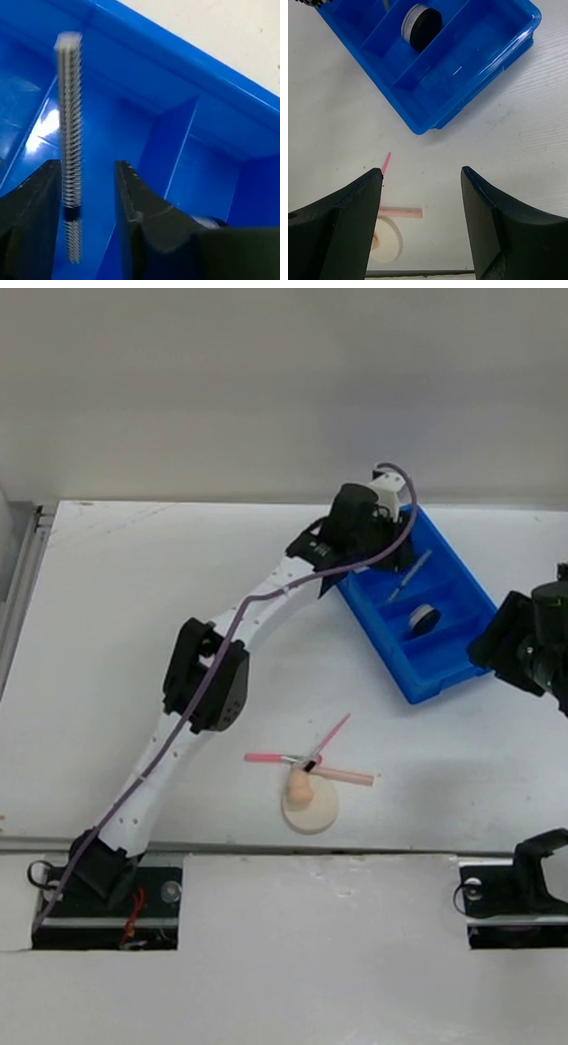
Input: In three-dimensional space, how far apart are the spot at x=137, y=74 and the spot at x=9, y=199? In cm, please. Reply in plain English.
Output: approx 14.2 cm
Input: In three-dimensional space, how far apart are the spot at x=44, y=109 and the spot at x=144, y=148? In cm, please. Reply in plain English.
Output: approx 7.6 cm
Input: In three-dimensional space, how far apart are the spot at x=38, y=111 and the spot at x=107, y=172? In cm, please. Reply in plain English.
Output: approx 6.2 cm
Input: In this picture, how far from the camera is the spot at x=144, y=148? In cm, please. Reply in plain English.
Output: Maybe 26.3 cm.
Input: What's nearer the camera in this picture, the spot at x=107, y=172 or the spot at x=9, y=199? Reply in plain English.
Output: the spot at x=9, y=199
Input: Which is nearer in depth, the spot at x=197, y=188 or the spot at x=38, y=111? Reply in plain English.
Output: Should be the spot at x=38, y=111.
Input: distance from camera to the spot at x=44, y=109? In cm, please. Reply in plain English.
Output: The spot at x=44, y=109 sits about 23.5 cm away.
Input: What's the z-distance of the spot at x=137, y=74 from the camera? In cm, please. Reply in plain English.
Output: About 22.3 cm.
